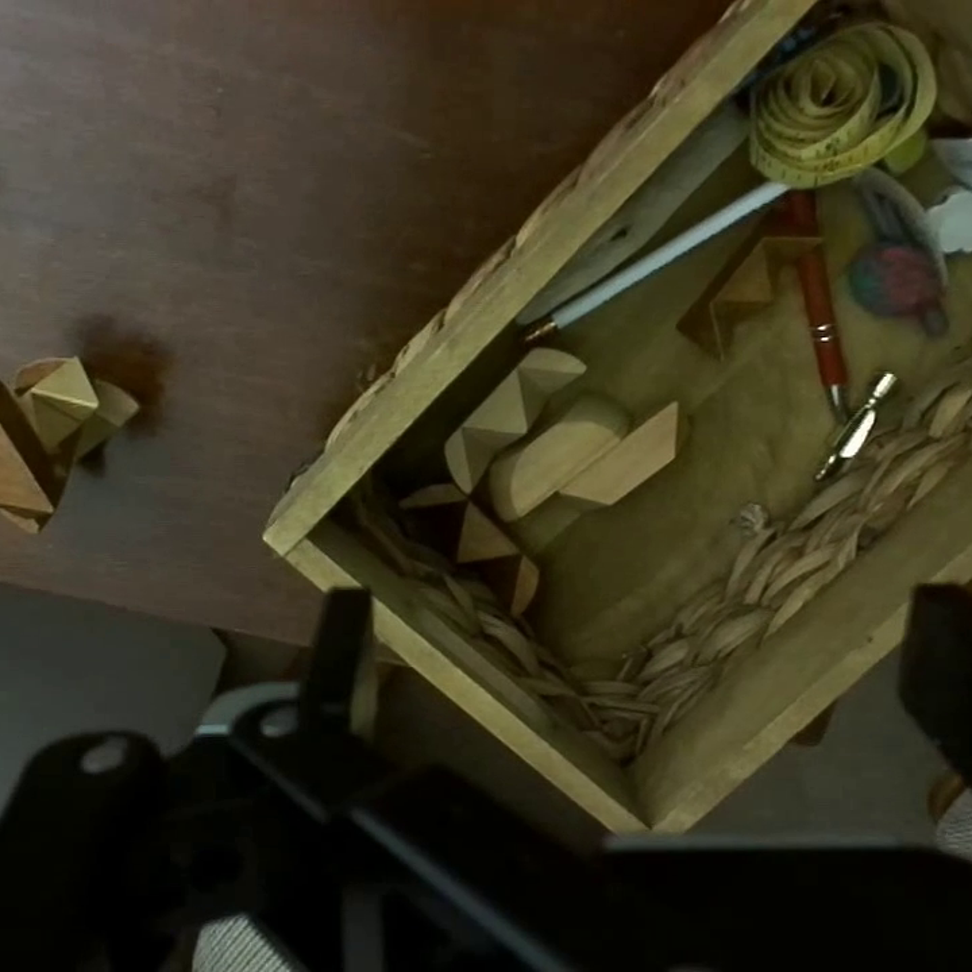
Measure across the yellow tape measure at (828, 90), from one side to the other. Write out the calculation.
True span ≈ 4.9 cm
Edge pixels: (804, 50), (874, 163)
Span in the image = √((874 - 804)² + (163 - 50)²) = 133 px
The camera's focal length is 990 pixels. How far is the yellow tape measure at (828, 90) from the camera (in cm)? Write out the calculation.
Distance = focal length · true span / span in the image = 990 · 4.9 / 133 = 36.5 cm
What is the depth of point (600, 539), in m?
0.460
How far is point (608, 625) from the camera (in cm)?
47.1
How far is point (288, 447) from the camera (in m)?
0.450
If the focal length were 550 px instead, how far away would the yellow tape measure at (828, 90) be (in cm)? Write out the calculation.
Distance = focal length · true span / span in the image = 550 · 4.9 / 133 = 20.3 cm
